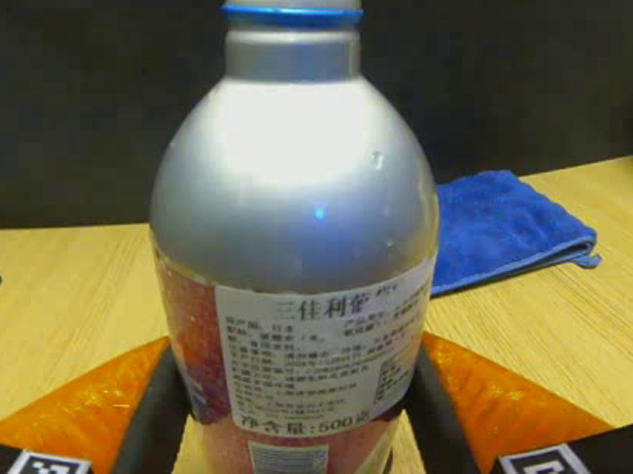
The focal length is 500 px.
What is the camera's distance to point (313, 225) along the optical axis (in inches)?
2.97

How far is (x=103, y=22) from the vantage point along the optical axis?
1.153 ft

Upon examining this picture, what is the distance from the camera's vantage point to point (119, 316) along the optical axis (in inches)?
13.97

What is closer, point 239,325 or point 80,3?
point 239,325

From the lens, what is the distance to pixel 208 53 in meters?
0.39

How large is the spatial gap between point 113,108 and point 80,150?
0.198 ft

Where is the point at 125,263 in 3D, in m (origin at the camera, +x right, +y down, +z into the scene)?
(-0.169, 0.033, 0.420)

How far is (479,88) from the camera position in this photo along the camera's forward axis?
1.452ft

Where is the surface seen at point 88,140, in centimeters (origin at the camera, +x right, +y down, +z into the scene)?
(-21.5, -9.5, 42.0)

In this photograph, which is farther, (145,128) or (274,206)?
(145,128)

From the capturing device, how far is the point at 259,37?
0.07m

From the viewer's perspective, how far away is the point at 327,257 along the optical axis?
0.08m

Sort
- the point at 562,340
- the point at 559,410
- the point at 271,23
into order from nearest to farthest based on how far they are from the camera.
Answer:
the point at 271,23 < the point at 559,410 < the point at 562,340

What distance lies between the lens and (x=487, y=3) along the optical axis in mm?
386

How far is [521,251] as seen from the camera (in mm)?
358

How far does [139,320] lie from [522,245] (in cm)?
29.7

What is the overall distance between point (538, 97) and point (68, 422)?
51.2 cm

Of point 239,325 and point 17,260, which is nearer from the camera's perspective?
point 239,325

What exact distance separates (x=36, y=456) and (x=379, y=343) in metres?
0.07

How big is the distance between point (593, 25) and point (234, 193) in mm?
526

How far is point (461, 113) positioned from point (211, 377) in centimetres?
42.7

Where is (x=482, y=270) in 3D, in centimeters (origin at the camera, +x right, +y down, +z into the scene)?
(12.2, 3.2, 35.2)

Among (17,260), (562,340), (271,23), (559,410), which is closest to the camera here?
(271,23)
